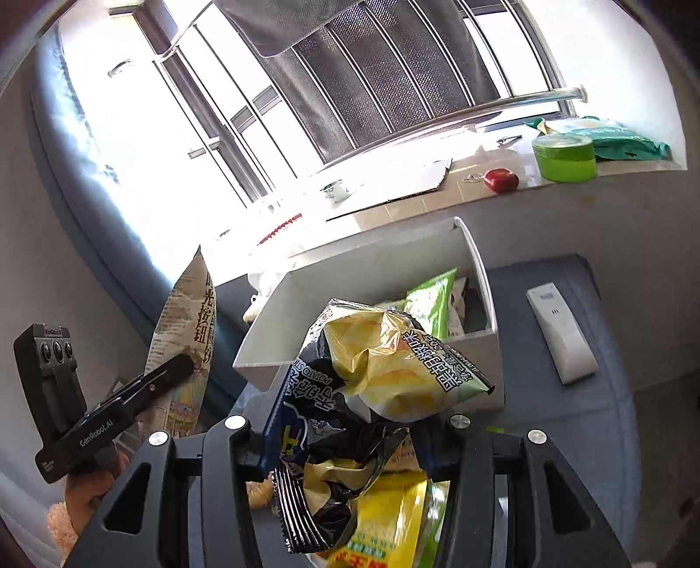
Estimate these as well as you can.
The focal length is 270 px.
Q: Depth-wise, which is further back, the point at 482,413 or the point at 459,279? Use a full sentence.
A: When the point at 482,413 and the point at 459,279 are compared by camera distance, the farther is the point at 459,279.
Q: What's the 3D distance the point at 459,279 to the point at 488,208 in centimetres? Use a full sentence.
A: A string stretched from the point at 459,279 to the point at 488,208 would measure 11.3 centimetres.
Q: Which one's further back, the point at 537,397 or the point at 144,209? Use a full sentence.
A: Of the pair the point at 537,397 and the point at 144,209, the one farther out is the point at 144,209.
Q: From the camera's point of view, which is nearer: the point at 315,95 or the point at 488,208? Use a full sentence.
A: Of the point at 315,95 and the point at 488,208, the shallower in depth is the point at 488,208.
